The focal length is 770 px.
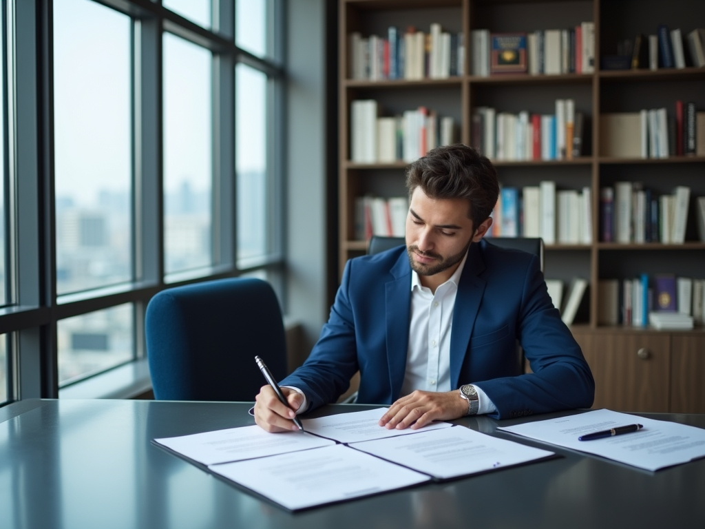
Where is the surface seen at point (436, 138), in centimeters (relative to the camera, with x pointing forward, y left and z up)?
(425, -47, 69)

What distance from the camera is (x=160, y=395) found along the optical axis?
6.34ft

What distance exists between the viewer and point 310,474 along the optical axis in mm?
1199

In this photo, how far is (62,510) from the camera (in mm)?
1092

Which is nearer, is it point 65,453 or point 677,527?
point 677,527

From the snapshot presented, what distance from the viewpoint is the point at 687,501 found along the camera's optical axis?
112 cm

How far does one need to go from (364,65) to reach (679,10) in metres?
1.72

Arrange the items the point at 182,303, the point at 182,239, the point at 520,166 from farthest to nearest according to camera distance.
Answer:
the point at 520,166 > the point at 182,239 > the point at 182,303

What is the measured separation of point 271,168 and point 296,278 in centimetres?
67

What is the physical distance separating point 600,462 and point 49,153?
1898 mm

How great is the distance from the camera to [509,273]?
2.12 metres

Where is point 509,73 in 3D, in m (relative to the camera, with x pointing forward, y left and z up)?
(4.07, -0.83, 1.01)

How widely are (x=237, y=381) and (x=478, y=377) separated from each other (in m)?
0.65

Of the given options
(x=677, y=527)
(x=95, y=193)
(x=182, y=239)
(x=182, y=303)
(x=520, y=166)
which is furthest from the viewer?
(x=520, y=166)

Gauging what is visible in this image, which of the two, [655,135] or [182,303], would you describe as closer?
[182,303]

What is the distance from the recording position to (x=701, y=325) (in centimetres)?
401

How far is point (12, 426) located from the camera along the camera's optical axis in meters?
1.52

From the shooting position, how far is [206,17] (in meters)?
3.75

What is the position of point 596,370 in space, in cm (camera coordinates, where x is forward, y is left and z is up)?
(395, -125, -54)

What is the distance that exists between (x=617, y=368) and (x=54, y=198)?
284cm

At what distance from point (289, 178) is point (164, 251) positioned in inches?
59.3

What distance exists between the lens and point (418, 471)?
1.22 metres

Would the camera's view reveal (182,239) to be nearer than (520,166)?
Yes
